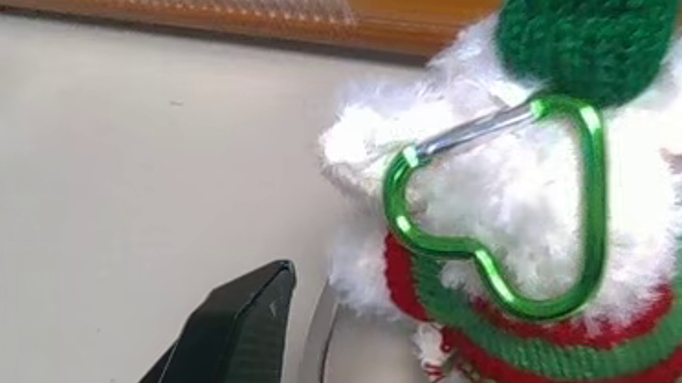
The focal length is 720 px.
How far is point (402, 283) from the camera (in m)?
0.155
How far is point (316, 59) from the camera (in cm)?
33.7
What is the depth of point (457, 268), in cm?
14.0
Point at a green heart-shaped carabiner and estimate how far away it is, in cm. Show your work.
Pixel: (547, 107)
Endpoints: (384, 207), (605, 207)
Apparent size = 605 − 384 = 221 px
Actual size ≈ 3.9 cm
Distance from the camera = focal length × actual size / apparent size = 720 × 3.9 / 221 = 12.7 cm
